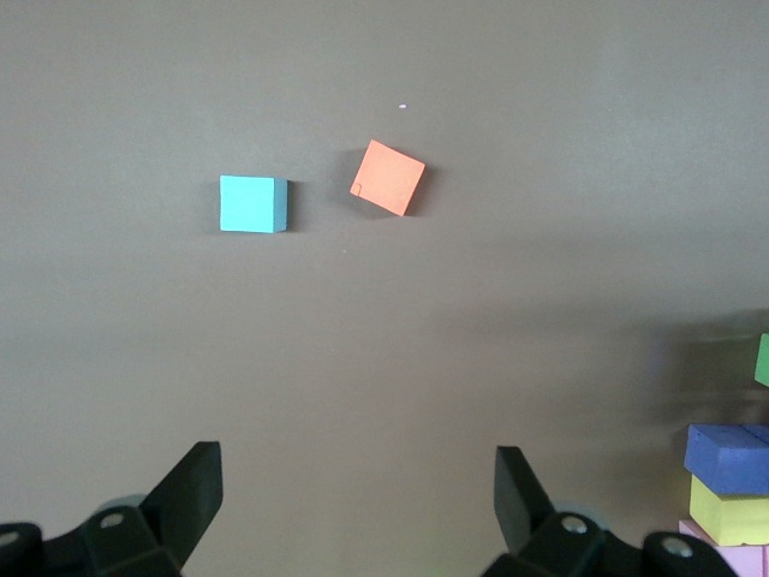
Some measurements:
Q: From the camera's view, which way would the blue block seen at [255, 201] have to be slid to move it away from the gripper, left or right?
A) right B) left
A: B) left
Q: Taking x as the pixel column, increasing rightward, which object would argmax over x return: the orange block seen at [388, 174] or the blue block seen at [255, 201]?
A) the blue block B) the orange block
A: B) the orange block
